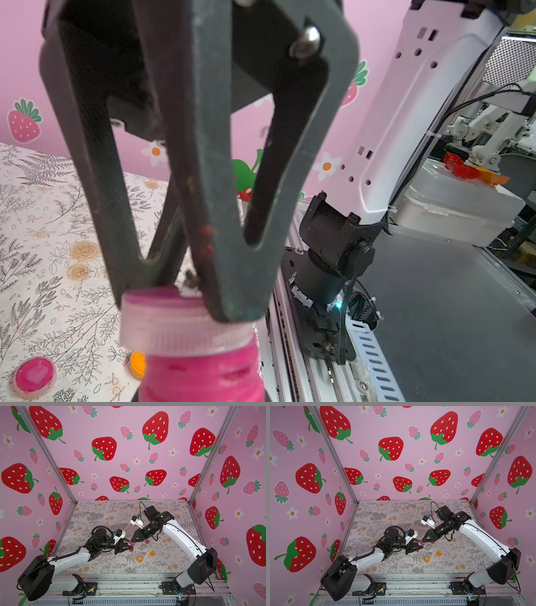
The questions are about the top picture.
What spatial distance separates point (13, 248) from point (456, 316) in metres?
0.659

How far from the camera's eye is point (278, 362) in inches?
13.60

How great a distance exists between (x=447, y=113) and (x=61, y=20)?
13.79 inches

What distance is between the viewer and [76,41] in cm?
7.5

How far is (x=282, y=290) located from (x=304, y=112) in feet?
1.312

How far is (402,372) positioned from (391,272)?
0.681 ft

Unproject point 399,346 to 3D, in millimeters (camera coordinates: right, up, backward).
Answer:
(171, -185, -436)

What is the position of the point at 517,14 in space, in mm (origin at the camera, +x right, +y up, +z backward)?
(190, 136, -290)

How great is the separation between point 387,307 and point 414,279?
0.127m

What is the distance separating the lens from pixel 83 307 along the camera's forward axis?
11.92 inches

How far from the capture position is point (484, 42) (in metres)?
0.299

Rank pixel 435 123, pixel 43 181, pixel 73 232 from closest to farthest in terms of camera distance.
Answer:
pixel 435 123 → pixel 73 232 → pixel 43 181

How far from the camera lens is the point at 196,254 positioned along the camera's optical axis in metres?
0.059

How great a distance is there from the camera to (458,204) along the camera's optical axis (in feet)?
2.487

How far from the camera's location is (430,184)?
0.734 m

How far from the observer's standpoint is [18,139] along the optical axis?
56.6cm

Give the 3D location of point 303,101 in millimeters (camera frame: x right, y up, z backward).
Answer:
(8, 22, -80)

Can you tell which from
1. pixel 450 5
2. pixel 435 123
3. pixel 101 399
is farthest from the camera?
pixel 435 123

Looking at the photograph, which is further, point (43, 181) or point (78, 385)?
point (43, 181)

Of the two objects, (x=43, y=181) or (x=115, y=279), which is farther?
(x=43, y=181)

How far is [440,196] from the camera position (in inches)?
29.49

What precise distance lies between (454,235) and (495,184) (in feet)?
0.460

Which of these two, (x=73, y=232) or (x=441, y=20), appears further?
(x=73, y=232)
